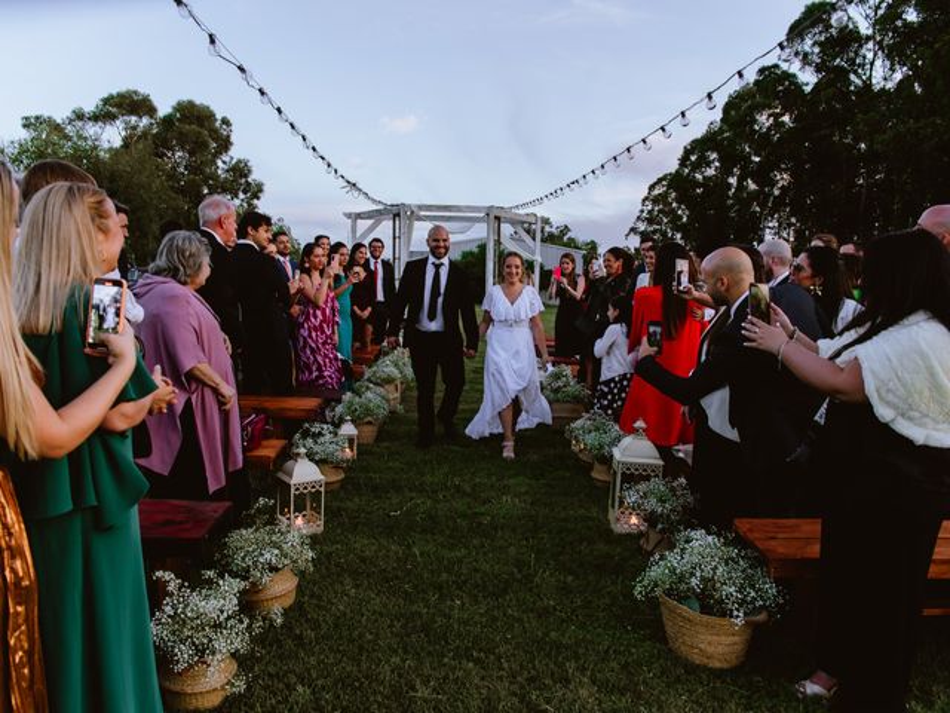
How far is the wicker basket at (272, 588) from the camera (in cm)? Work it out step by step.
Edges: (246, 605), (298, 577)
Real size ≈ 30.3 cm
Size in pixels = √((298 - 246)² + (605 - 577)²) = 59 px
Focal length ≈ 710 px
Distance = focal length · real size / size in pixels = 710 · 30.3 / 59 = 364.6 cm
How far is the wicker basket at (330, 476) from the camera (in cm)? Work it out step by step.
Edges: (320, 471), (344, 471)
Real size ≈ 20.2 cm
Size in pixels = 344 - 320 = 24 px
Distance = focal length · real size / size in pixels = 710 · 20.2 / 24 = 597.6 cm
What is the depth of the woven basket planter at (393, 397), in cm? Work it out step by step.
Edges: (390, 382), (398, 411)
Real size ≈ 39.6 cm
Size in pixels = √((398 - 390)² + (411 - 382)²) = 30 px
Distance = focal length · real size / size in pixels = 710 · 39.6 / 30 = 937.2 cm
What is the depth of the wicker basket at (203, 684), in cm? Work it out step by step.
Edges: (161, 688), (237, 671)
Real size ≈ 31.5 cm
Size in pixels = √((237 - 161)² + (688 - 671)²) = 78 px
Distance = focal length · real size / size in pixels = 710 · 31.5 / 78 = 286.7 cm
